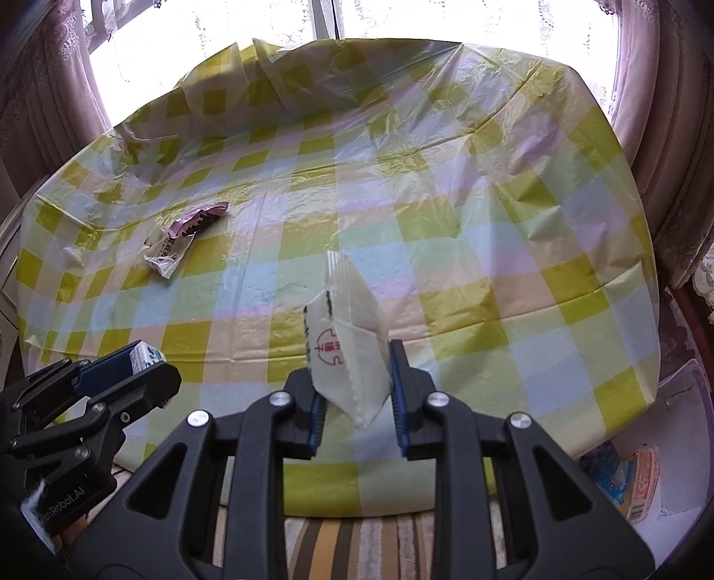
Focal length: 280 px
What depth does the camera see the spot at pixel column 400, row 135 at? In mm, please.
350 millimetres.

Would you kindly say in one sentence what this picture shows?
A black robotic gripper holds a small white packet over a table with a checked plastic cover, with another wrapper lying on the table and a bright window behind.

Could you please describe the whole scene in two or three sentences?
A table covered with a shiny checked cloth in yellow-green, pale blue and pink stands in front of a bright window with curtains. In the foreground, a black gripper holds a small white packet with red print, and part of another black robotic arm is visible on the left. A crumpled purple and white wrapper lies on the table, and a light-coloured container with colourful packaging inside is at the lower right.

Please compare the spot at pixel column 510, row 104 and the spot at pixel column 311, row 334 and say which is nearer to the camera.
Should be the spot at pixel column 311, row 334.

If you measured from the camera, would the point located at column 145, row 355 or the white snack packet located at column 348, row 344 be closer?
The white snack packet is closer to the camera.

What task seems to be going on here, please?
Picking up wrappers from a table

